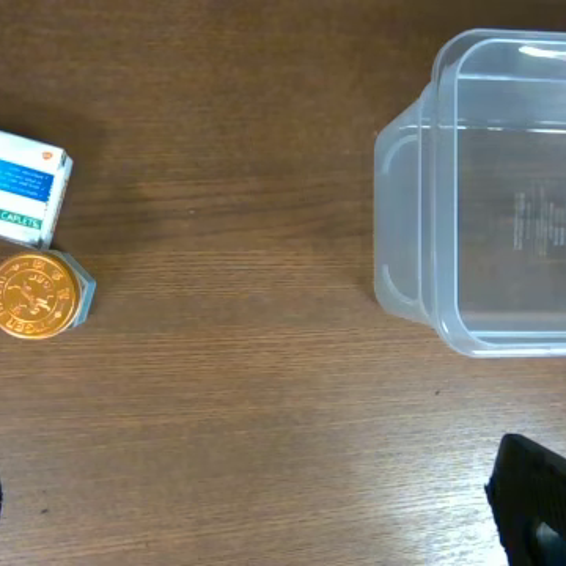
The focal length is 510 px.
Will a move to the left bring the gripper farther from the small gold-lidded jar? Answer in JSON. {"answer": false}
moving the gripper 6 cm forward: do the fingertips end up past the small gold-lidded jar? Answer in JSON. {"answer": false}
